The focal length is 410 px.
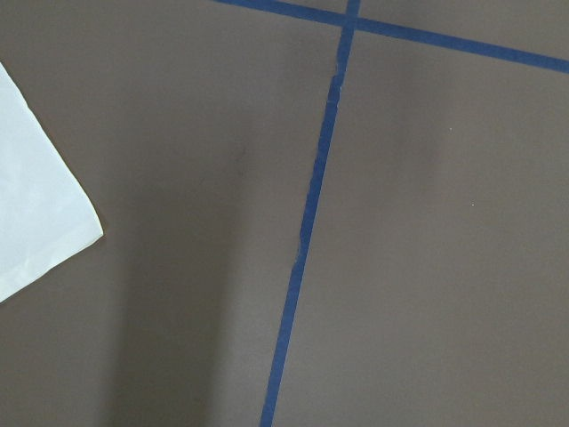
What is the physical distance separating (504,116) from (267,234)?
0.215 metres

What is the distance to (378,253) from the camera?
0.339 m

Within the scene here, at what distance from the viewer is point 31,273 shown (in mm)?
339

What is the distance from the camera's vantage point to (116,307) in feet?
1.122

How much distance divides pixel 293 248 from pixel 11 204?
9.29 inches

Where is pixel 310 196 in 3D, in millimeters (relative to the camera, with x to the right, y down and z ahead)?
(21, -13, 337)

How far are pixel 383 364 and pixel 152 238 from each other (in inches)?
8.59

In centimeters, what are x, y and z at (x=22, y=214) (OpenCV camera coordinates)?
(-21.7, 0.2, 33.8)

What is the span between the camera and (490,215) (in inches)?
13.24

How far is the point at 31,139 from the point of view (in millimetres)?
336

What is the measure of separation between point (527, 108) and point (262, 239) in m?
0.240

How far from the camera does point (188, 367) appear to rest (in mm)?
343

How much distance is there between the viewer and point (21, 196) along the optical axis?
33.8 cm

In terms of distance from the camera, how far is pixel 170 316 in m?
0.342

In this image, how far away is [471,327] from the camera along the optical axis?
34.0 cm

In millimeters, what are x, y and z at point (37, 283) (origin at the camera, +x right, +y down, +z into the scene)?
(-206, 59, 342)

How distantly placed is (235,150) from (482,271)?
0.741 ft

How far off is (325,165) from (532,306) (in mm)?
207
